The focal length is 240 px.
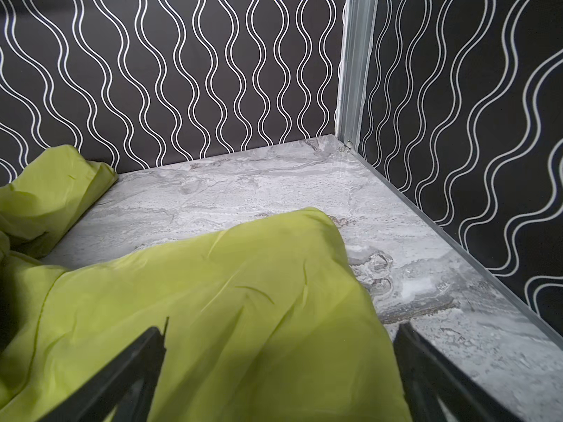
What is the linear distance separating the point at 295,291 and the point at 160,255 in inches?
4.23

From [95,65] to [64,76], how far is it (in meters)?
0.047

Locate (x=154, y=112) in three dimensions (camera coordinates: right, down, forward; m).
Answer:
(-0.221, -0.161, 0.404)

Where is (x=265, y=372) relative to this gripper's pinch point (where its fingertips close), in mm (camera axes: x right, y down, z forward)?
(-7, 35, 37)

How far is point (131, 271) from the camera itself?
0.168 m

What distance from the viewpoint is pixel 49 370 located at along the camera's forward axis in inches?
5.00

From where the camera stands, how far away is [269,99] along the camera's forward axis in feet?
1.440

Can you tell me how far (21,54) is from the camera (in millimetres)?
323

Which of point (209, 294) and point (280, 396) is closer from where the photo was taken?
point (280, 396)

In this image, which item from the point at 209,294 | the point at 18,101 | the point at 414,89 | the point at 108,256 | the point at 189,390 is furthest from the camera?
the point at 18,101

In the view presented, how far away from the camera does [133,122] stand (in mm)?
405

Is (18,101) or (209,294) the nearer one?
(209,294)

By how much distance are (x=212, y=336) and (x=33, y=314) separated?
117mm

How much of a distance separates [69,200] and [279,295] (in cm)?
34.5

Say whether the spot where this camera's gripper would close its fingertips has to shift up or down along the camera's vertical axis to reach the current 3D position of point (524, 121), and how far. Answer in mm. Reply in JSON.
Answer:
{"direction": "up", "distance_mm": 124}

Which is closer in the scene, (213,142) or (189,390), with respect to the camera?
(189,390)

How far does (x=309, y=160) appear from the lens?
400 millimetres

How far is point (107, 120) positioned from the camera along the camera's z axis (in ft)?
1.290

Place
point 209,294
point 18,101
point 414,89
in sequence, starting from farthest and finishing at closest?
point 18,101
point 414,89
point 209,294

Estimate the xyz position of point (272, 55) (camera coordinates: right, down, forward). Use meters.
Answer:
(-0.016, -0.252, 0.402)

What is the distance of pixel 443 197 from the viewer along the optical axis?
321 millimetres

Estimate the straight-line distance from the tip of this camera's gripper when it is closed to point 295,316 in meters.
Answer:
0.051

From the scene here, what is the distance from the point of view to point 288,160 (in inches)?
16.01

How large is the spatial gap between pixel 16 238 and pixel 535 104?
515 mm

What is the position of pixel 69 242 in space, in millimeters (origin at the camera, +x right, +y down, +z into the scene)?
(-263, 36, 291)

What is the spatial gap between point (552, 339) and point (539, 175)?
0.414 ft

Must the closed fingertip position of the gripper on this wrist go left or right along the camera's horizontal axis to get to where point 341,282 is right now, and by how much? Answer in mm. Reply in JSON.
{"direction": "right", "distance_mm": 42}
